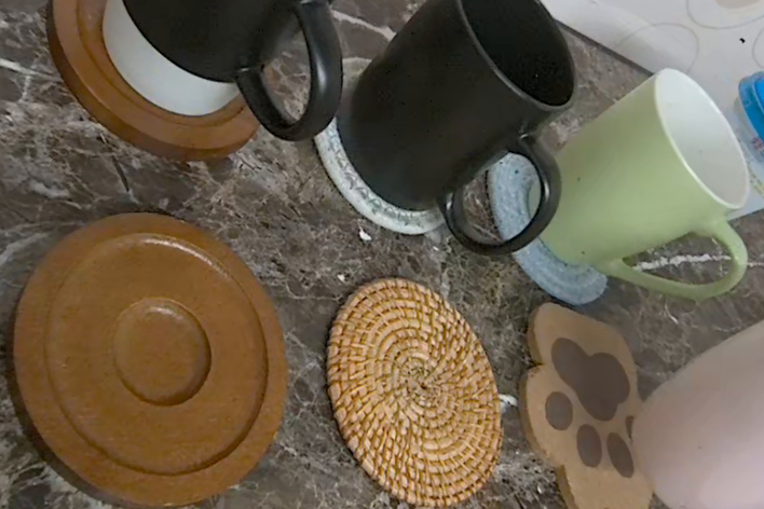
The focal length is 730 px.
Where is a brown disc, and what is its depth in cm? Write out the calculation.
Location: (144, 339)
Edge pixels: (135, 213), (163, 505)
Apparent span = √((163 - 135)² + (505 - 213)²) = 293 px
Actual span ≈ 10.7 cm
Depth = focal length × actual span / apparent span = 730 × 10.7 / 293 = 26.7 cm
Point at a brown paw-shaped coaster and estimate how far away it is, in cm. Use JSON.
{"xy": [583, 401], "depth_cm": 41.7}
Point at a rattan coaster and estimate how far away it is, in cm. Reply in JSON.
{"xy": [410, 374], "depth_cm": 35.4}
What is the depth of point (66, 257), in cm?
27.3
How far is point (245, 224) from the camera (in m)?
0.341
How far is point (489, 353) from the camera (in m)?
0.400
